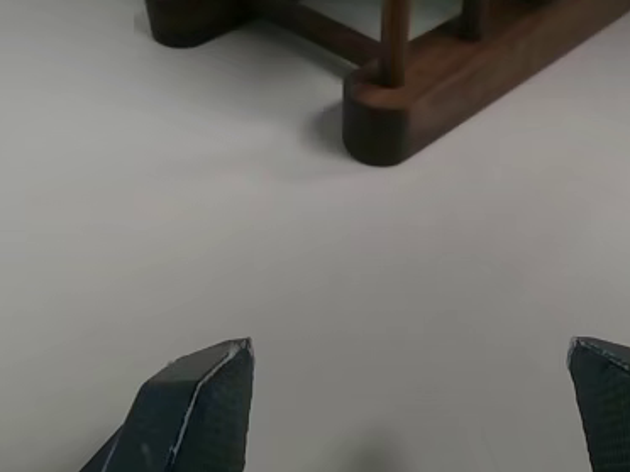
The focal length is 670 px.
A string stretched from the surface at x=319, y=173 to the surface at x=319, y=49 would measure 2.7 in.
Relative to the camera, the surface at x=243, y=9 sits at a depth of 10.2 in.
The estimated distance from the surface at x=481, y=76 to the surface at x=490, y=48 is 0.4 in.
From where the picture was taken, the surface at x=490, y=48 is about 8.5 in away.
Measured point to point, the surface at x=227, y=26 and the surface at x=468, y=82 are 3.8 in apart.
